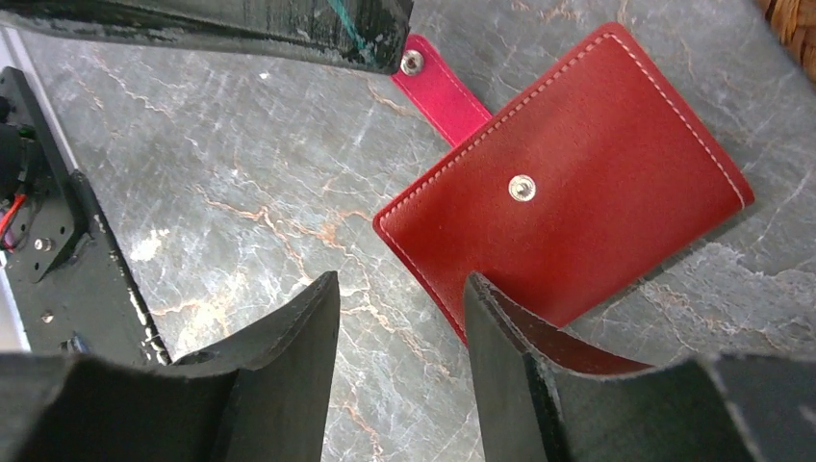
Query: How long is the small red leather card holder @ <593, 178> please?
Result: 10.2 centimeters.
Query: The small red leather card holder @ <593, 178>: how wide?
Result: 7.2 centimeters.
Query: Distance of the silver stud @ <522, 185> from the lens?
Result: 14.2 centimeters.
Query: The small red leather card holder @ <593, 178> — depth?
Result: 13.4 centimeters.
